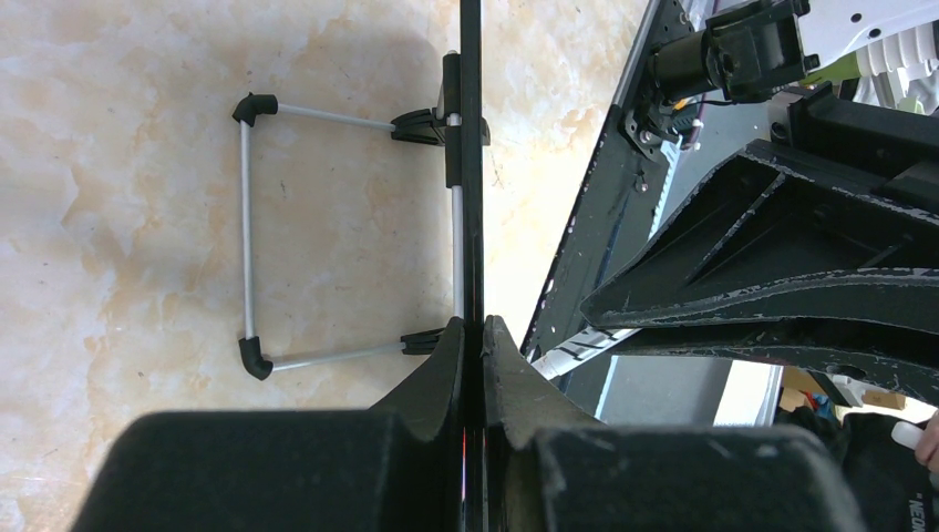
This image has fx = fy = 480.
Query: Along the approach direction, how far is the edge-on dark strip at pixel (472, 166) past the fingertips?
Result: About 0.02 m.
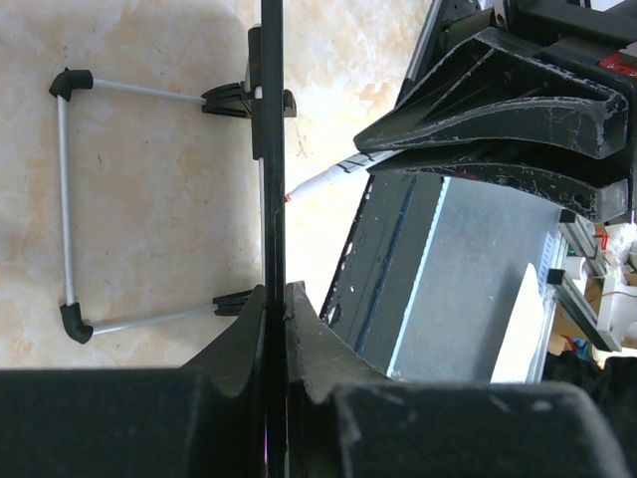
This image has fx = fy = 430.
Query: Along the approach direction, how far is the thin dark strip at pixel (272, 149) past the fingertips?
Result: About 0.01 m.
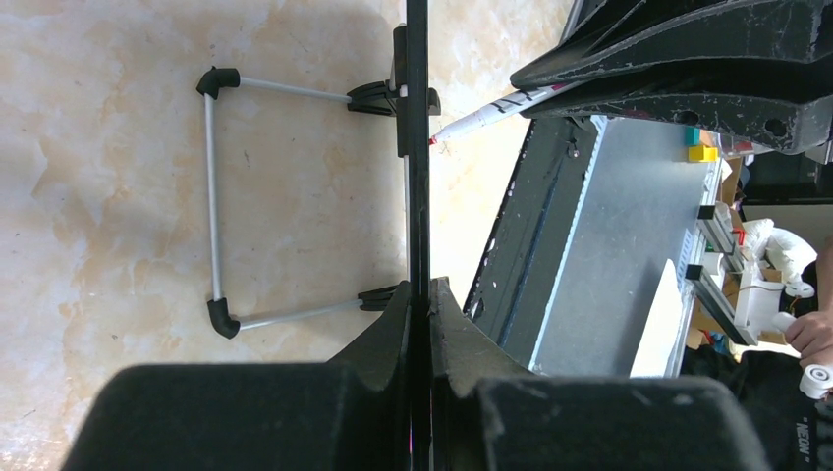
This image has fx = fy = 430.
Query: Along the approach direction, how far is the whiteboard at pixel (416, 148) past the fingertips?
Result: About 0.01 m.
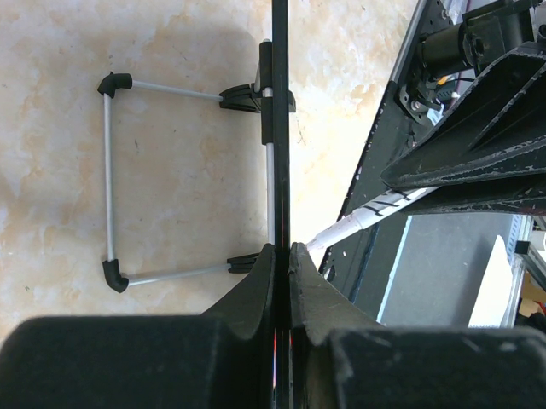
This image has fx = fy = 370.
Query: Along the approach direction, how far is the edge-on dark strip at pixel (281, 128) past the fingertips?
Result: About 0.02 m.
